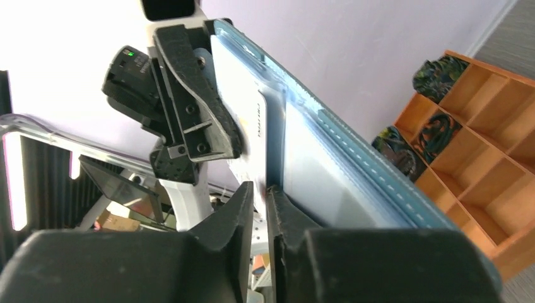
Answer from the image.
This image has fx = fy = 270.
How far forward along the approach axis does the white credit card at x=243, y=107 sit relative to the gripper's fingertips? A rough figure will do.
Around 2 cm forward.
